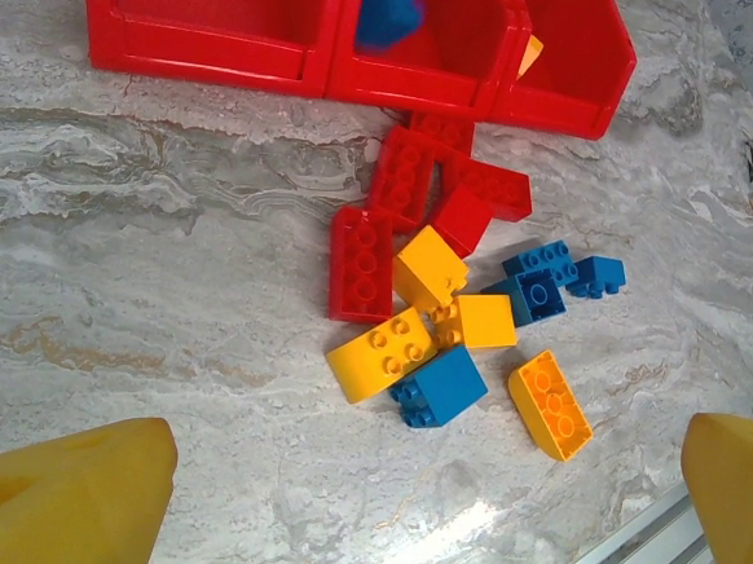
Input: Which direction, left or right, do you sweep the yellow lego at 555,421 to get it closer to the gripper, as the camera sees it?
a: right b: left
Output: b
Input: If one arm comes in from the left edge of the photo and another from the right, which arm is nearer to the red tray at 219,13, right or left?
a: right b: left
Output: b
Input: Which direction in the camera image, right or left, would you advise sending the gripper so it ends up farther from the yellow lego at 555,421?
a: right b: left
Output: b
